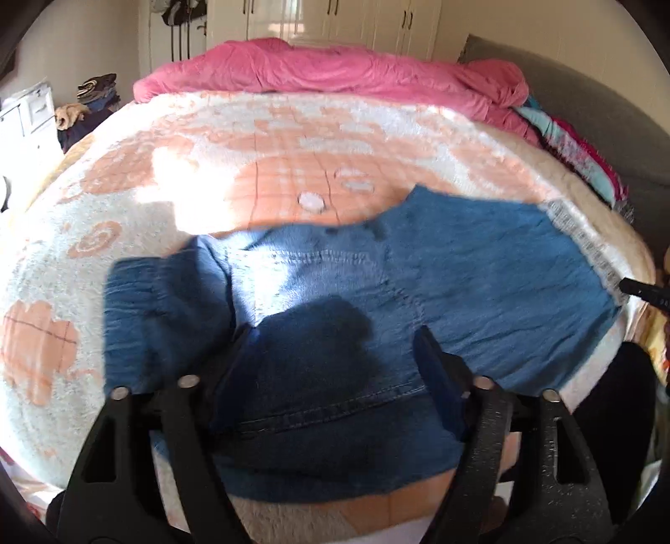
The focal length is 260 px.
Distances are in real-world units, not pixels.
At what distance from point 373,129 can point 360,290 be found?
36.9cm

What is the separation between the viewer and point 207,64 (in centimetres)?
49.9

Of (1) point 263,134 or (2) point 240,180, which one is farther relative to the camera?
(1) point 263,134

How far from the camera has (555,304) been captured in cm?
17.3

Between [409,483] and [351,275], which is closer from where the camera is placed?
[409,483]

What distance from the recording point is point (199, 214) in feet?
0.692

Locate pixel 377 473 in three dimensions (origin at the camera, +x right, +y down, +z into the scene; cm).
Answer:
(2.0, 9.6, 9.1)

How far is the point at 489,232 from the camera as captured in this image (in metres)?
0.225

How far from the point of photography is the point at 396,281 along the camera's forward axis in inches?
6.69

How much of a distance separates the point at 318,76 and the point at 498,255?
728mm

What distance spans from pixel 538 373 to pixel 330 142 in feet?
1.220

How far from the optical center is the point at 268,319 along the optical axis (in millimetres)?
136

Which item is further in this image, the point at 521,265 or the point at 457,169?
the point at 457,169

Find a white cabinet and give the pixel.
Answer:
(29, 117)

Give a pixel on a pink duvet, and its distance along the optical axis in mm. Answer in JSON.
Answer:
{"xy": [327, 67], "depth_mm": 617}

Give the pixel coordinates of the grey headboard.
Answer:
[586,96]

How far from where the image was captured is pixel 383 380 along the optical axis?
0.407ft

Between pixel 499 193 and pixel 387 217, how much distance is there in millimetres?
243

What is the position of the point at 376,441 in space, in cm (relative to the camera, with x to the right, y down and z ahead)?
(1.9, 8.3, 10.1)

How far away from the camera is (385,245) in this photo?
0.190 metres
